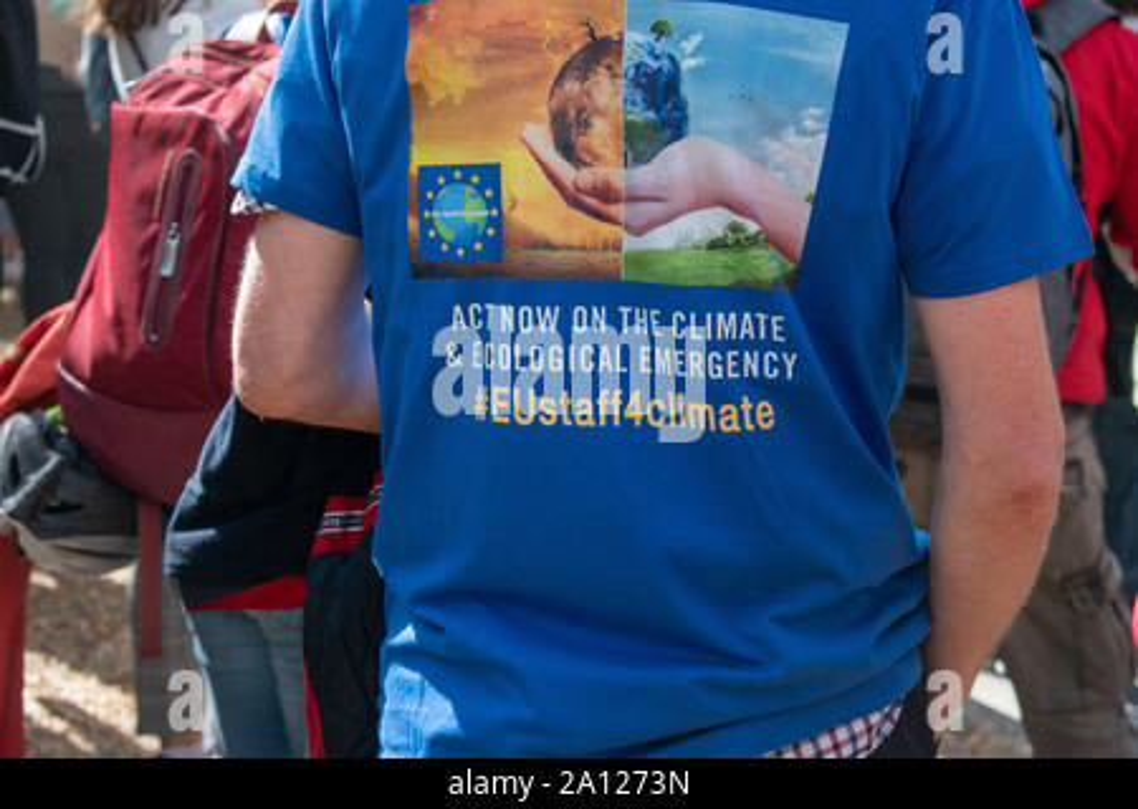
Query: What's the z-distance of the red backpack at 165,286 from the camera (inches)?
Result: 77.9 inches
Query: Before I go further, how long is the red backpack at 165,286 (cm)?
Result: 62.0 centimetres
